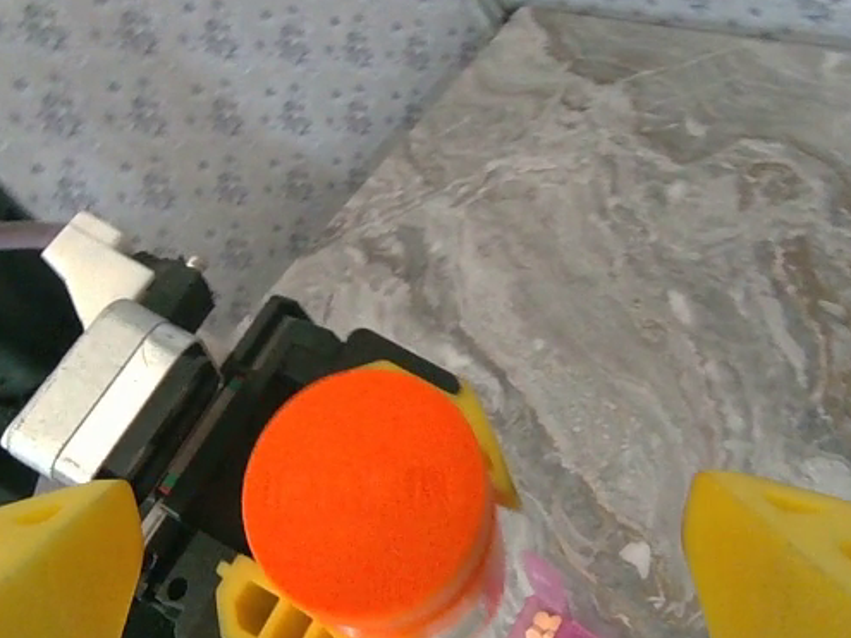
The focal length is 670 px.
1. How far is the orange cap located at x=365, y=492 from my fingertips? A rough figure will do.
0.04 m
